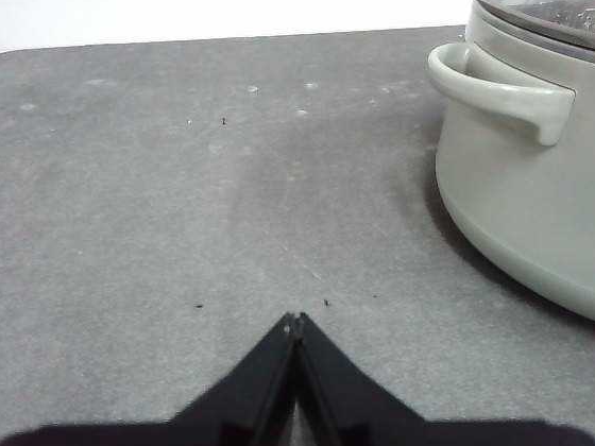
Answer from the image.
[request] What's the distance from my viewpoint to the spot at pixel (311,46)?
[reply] 66.4 centimeters
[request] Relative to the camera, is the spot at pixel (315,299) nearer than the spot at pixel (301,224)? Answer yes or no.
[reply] yes
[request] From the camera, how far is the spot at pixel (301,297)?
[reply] 27.9 centimeters
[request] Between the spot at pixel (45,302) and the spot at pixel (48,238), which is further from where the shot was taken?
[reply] the spot at pixel (48,238)
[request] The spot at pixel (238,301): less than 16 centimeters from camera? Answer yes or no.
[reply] no
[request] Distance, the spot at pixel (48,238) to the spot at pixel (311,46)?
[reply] 45.9 centimeters
